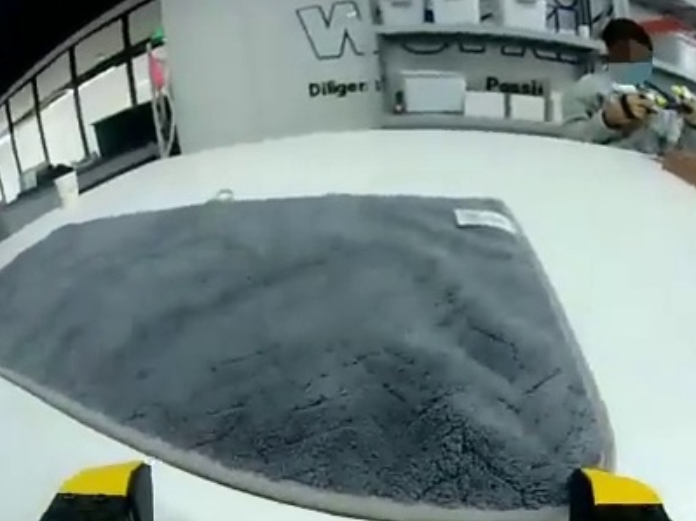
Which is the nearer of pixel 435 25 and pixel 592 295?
pixel 592 295

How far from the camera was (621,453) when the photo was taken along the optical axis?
10.3 centimetres

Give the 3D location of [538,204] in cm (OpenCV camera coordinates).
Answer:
(21.3, -6.8, 37.6)

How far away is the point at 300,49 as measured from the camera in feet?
8.03

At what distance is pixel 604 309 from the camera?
7.56 inches

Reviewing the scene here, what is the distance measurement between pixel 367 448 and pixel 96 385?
6.16 inches

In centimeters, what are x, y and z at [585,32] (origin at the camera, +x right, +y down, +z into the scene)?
(146.4, -151.2, 164.1)

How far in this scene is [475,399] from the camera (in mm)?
138

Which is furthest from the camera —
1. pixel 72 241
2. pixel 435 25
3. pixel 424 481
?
pixel 435 25

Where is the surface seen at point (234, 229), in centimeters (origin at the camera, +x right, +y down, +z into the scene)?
(-11.1, -3.2, 35.1)

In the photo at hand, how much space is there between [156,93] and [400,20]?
1887 mm

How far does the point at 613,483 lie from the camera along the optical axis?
0.234ft

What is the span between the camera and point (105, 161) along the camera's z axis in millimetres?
2217

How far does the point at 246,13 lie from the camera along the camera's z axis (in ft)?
7.56

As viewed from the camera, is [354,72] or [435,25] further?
[354,72]

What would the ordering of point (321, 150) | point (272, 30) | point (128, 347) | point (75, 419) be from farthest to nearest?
1. point (272, 30)
2. point (321, 150)
3. point (128, 347)
4. point (75, 419)

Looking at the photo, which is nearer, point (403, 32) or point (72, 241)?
point (72, 241)

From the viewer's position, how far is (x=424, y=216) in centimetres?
32.5

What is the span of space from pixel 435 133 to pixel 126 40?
3941mm

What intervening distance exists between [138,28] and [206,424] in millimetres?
4376

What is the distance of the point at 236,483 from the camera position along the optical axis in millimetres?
116

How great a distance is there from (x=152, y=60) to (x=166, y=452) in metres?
3.11

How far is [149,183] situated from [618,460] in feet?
3.06
